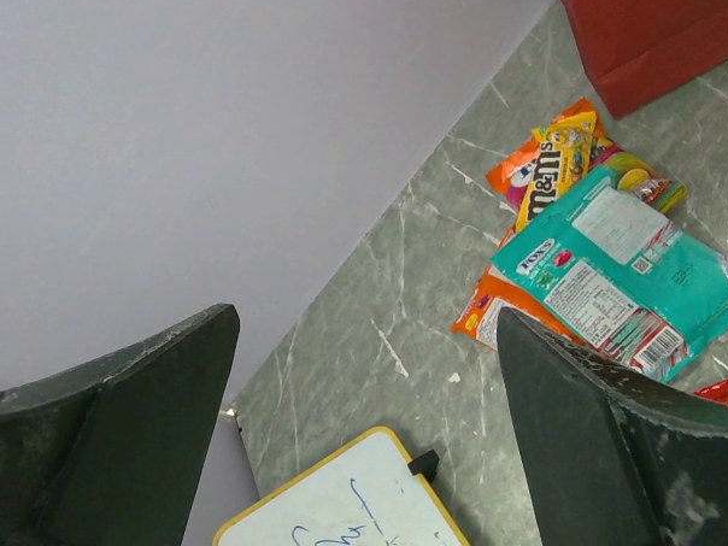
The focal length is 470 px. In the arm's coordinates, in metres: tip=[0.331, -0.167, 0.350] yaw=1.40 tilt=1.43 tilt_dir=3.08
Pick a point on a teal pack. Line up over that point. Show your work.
Teal pack: pixel (627, 270)
Going straight down, the gripper lands at: (651, 447)
Gap right in the image ≈ 0.026 m, after correcting for the viewing angle (in raw pixels, the point is left of the landing spot)
Gap up in the image ≈ 0.131 m
Image right, in the arm's axes = (cos(yaw), sin(yaw)) = (cos(1.40), sin(1.40)) = (0.170, 0.985)
Image up, in the arm's axes = (-sin(yaw), cos(yaw)) = (-0.985, 0.170)
Move = gap right × image right + gap up × image up = 0.026 × (0.170, 0.985) + 0.131 × (-0.985, 0.170) = (-0.125, 0.048) m
New position = tip + move = (0.331, -0.167) + (-0.125, 0.048) = (0.206, -0.119) m
Length of the move = √((-0.125)² + 0.048²) = 0.134 m
Lined up to begin with (within 0.02 m)? 0.134 ≥ 0.02, so no
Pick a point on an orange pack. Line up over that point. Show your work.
Orange pack: pixel (488, 311)
Going straight down, the gripper lands at: (651, 447)
Gap right in the image ≈ -0.108 m
Gap up in the image ≈ 0.135 m
Image right, in the arm's axes = (cos(yaw), sin(yaw)) = (cos(1.40), sin(1.40)) = (0.170, 0.985)
Image up, in the arm's axes = (-sin(yaw), cos(yaw)) = (-0.985, 0.170)
Move = gap right × image right + gap up × image up = -0.108 × (0.170, 0.985) + 0.135 × (-0.985, 0.170) = (-0.151, -0.083) m
New position = tip + move = (0.331, -0.167) + (-0.151, -0.083) = (0.180, -0.250) m
Length of the move = √((-0.151)² + (-0.083)²) = 0.172 m
Lined up to begin with (within 0.02 m)? 0.172 ≥ 0.02, so no
